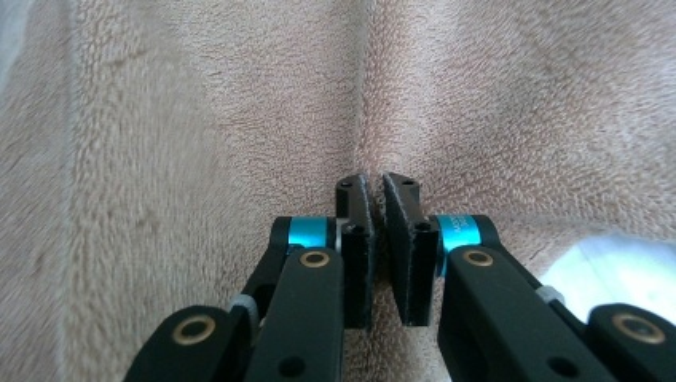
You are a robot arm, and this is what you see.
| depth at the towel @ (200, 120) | 15.5 cm |
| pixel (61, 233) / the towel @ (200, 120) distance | 6.8 cm |
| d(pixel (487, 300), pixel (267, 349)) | 3.7 cm |
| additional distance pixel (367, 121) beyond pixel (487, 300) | 9.2 cm |
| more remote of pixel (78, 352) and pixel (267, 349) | pixel (78, 352) |
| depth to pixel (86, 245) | 11.8 cm |
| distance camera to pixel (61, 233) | 12.1 cm |
